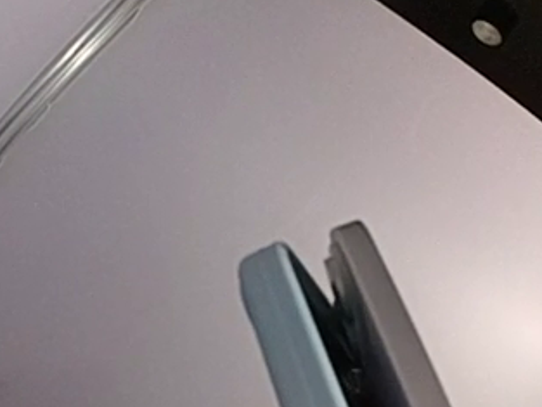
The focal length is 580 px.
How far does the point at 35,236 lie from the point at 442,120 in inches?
24.04

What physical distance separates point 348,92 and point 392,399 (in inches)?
29.88

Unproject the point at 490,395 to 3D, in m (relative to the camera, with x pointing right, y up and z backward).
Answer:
(0.291, -0.248, -0.700)

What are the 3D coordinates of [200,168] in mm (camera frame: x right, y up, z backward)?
(-99, 49, -812)

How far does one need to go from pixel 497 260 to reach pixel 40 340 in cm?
64.3

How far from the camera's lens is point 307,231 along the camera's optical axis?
2.551 ft

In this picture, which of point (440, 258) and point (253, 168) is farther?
point (253, 168)

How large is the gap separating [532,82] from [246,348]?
2428 millimetres

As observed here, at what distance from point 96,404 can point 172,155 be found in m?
0.363

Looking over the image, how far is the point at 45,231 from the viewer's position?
0.803 meters

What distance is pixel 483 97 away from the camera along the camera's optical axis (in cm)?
81.5

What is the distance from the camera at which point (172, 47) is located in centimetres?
87.3

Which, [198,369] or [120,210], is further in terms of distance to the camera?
[120,210]

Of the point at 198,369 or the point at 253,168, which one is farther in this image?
the point at 253,168

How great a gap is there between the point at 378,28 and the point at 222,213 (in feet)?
1.214

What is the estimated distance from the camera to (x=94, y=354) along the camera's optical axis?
749 millimetres

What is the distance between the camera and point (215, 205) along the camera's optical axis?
79.6 centimetres

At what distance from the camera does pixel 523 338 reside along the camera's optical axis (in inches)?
28.22

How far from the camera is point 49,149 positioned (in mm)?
839

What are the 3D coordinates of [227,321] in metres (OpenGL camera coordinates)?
(-0.057, -0.154, -0.750)

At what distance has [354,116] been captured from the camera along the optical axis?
81.9 cm
